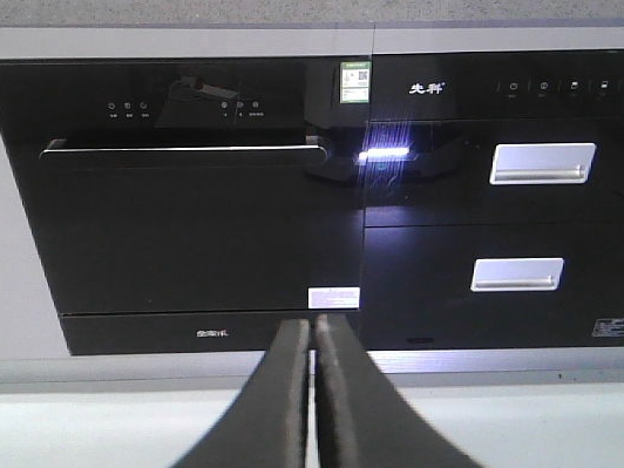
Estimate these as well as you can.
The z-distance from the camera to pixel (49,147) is 90.1 cm.
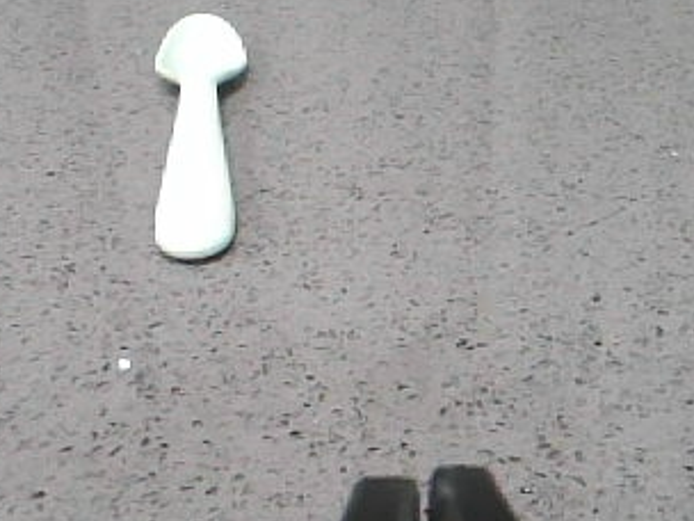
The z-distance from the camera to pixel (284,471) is 24.1 cm.
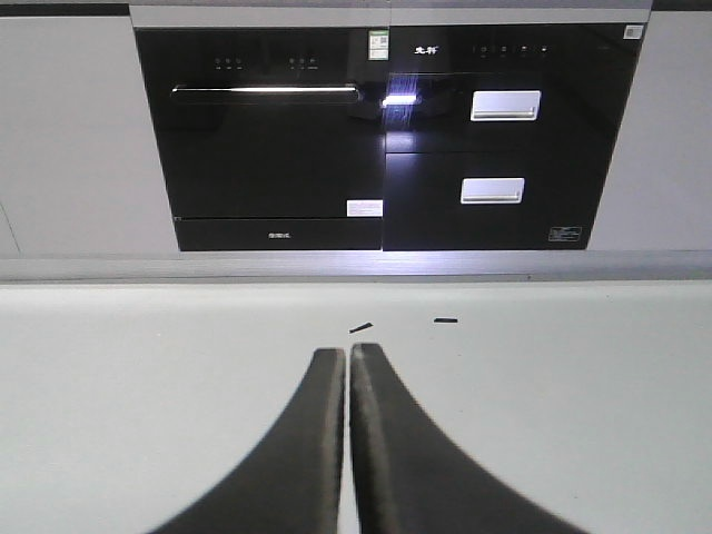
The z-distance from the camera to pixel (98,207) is 147.8 cm.
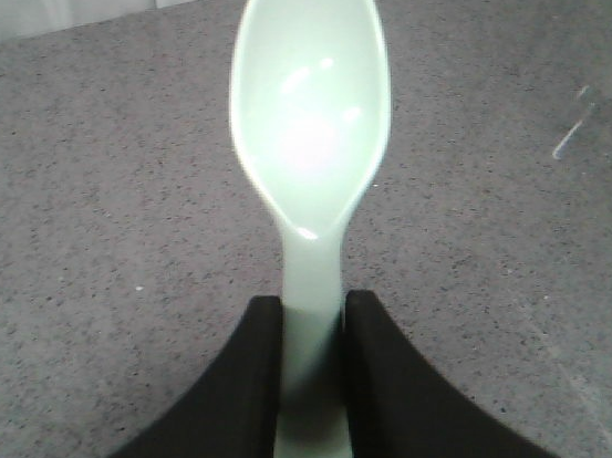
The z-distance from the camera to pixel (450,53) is 60.1 cm.
